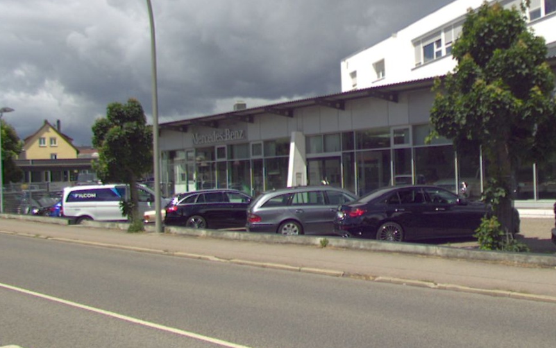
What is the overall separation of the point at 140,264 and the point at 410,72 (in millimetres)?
30330

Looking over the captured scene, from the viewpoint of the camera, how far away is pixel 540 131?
12136 millimetres

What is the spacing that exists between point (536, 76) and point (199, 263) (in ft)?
24.0

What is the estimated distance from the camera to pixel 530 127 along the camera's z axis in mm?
11931

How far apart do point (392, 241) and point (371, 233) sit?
620 millimetres

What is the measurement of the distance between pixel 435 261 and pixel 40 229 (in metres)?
16.6

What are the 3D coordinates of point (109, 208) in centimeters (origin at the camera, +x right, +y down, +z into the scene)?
(-675, 138, 2695)

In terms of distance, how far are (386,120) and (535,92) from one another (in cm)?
1641

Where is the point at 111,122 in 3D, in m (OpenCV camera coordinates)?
(-6.32, -1.91, 25.36)

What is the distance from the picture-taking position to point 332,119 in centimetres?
3069

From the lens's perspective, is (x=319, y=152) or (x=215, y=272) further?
(x=319, y=152)

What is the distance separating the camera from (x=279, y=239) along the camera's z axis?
590 inches

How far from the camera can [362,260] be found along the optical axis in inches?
463

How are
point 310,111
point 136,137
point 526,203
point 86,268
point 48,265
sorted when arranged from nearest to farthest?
point 86,268
point 48,265
point 526,203
point 136,137
point 310,111

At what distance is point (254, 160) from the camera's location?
3667 centimetres

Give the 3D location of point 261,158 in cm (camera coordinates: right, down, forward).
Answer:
(-86, -82, 3558)

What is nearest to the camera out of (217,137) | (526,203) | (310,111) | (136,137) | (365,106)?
(526,203)

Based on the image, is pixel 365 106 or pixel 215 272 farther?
pixel 365 106

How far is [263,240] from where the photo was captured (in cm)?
1544

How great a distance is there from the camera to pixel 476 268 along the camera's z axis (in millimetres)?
10150

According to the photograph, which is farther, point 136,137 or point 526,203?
point 136,137

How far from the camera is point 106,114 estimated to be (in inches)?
999

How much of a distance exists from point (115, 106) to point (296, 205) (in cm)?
1107
